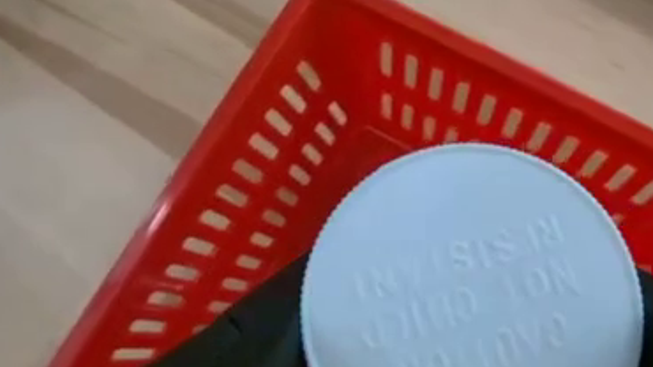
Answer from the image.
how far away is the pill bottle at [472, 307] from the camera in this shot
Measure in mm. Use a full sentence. Along the camera's viewing axis, the pill bottle at [472, 307] is 72 millimeters out.
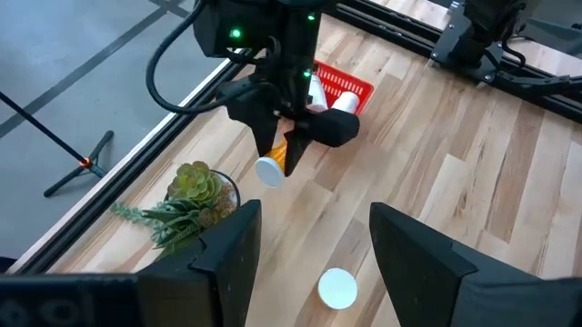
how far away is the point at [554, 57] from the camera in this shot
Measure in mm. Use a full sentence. Along the camera's viewing axis, the point at [554, 57] is 628 millimeters out.
